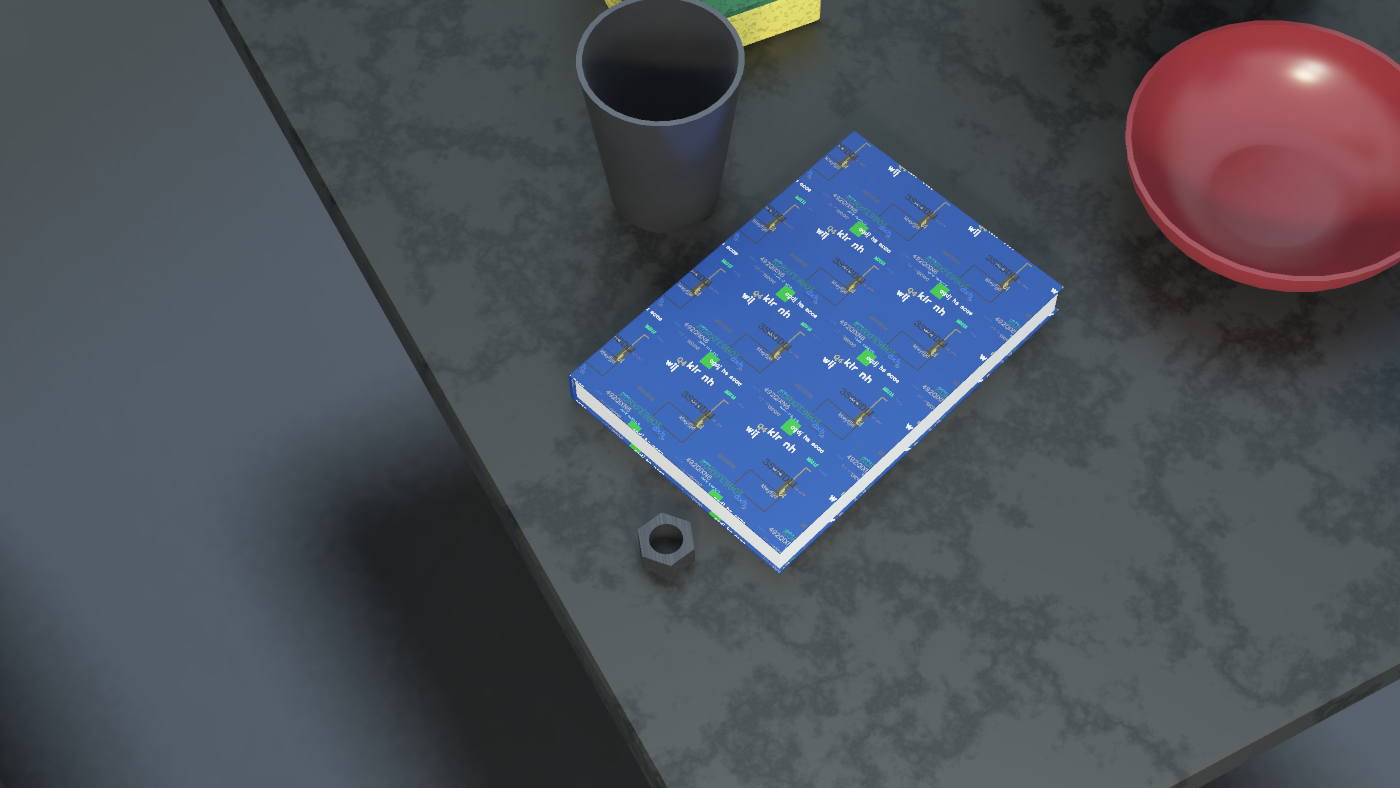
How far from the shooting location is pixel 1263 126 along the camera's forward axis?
129.7cm

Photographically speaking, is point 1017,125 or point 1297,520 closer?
point 1297,520

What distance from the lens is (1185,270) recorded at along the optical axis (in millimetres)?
1255

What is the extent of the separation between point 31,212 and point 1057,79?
122.0 centimetres

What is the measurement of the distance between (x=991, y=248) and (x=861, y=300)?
7.5cm

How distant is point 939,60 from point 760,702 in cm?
39.9

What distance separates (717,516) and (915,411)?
11.1cm

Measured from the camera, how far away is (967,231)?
1.24 meters

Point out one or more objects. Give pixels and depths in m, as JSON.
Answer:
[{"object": "bowl", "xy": [1272, 154], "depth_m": 1.288}, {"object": "book", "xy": [815, 348], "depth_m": 1.206}]

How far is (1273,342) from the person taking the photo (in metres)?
1.23

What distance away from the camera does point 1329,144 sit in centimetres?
128.9

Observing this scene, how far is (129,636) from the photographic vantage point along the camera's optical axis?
2.00 meters

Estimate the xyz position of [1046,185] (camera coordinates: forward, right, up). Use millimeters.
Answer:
(1284, 185, 112)

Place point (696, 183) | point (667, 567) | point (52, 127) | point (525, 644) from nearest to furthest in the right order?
1. point (667, 567)
2. point (696, 183)
3. point (525, 644)
4. point (52, 127)

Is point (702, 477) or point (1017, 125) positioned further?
point (1017, 125)

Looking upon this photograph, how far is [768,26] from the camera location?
1327 millimetres

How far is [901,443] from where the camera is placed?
3.897ft

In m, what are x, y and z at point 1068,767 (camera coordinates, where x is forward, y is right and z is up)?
(1.112, 0.171, -0.173)
